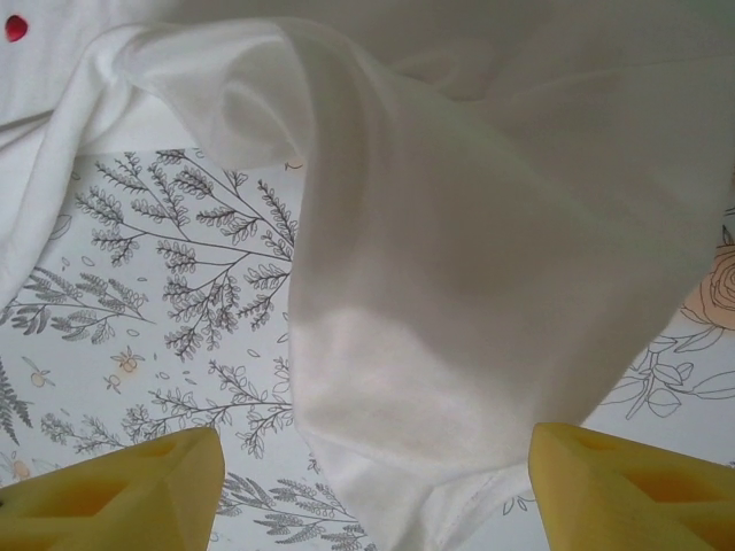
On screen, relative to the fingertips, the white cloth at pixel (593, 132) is higher.
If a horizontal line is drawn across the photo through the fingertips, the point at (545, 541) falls below it.
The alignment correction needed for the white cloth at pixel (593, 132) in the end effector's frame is 6 cm to the right and 5 cm up.
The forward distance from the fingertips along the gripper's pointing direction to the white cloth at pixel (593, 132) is 6 cm.
